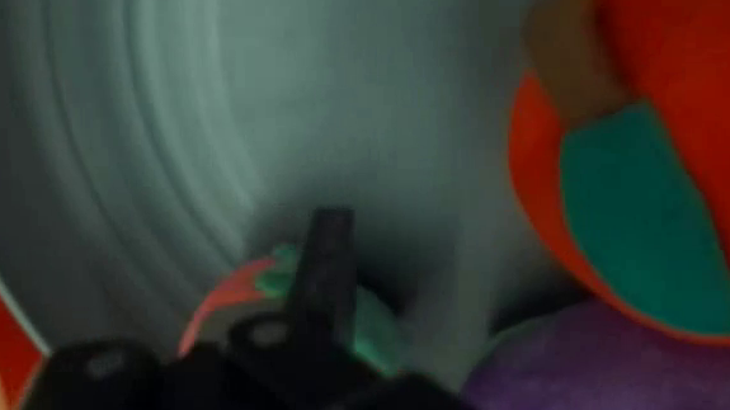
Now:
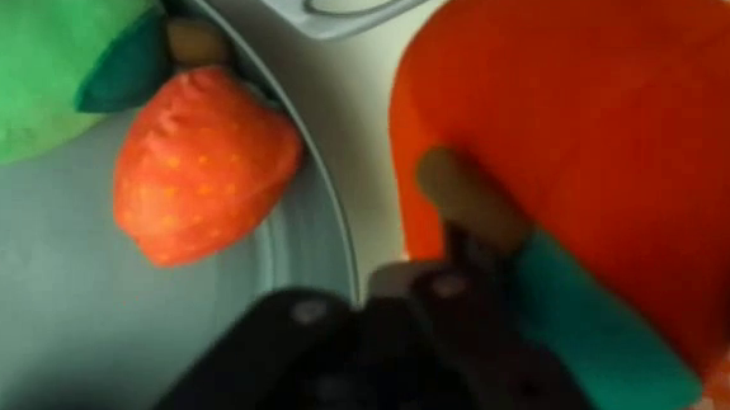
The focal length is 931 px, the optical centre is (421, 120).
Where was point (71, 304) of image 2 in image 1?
hidden
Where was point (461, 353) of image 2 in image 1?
on the gripper
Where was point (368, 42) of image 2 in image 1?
out of view
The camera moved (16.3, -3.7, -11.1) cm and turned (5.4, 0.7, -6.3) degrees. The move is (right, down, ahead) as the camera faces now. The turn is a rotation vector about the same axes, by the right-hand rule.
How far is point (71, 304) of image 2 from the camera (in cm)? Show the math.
Same point in image 1: hidden, so can't triangulate
Estimated depth ≈ 32.6 cm
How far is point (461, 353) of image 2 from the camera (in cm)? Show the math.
Same point in image 1: it moves with the camera, so can't triangulate
Estimated depth ≈ 10.6 cm
